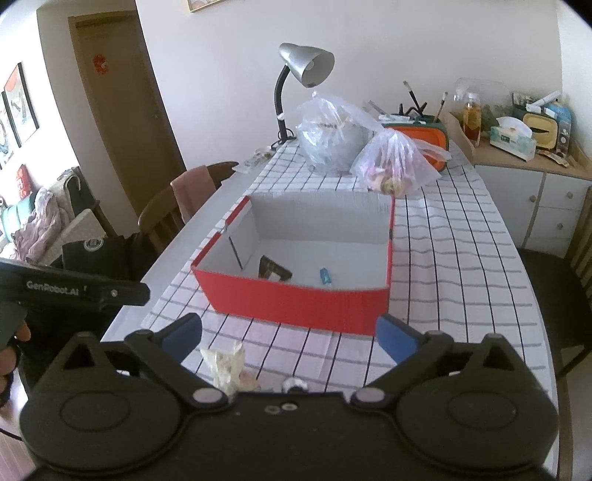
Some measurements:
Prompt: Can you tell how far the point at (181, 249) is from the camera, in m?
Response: 0.62 meters, roughly.

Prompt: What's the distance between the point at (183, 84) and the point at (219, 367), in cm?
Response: It comes to 124 centimeters.

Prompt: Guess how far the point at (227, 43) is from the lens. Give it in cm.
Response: Around 88 centimeters.

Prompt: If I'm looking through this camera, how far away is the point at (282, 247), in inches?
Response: Close to 22 inches.

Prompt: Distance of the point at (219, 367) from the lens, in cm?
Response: Estimated at 32 centimeters.

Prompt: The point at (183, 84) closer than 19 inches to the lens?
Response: No

